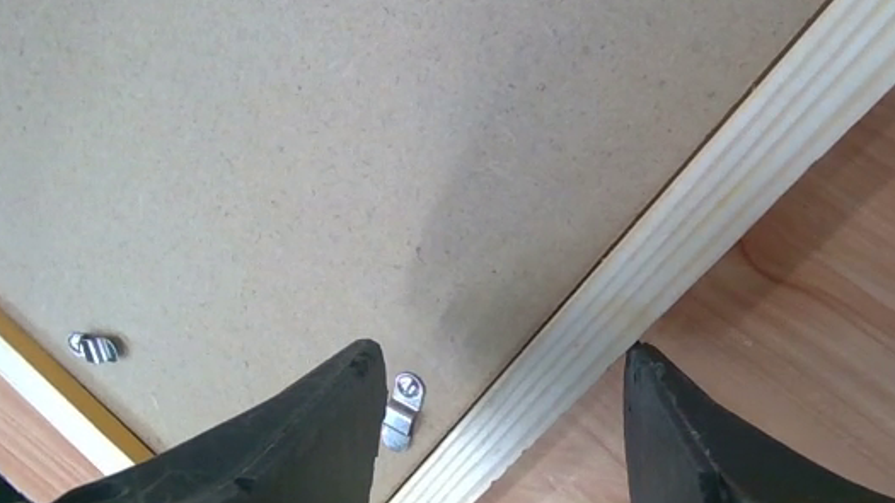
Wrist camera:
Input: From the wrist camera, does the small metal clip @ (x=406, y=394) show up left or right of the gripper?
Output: left
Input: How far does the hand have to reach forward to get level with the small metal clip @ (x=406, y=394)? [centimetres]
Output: 1.2 cm
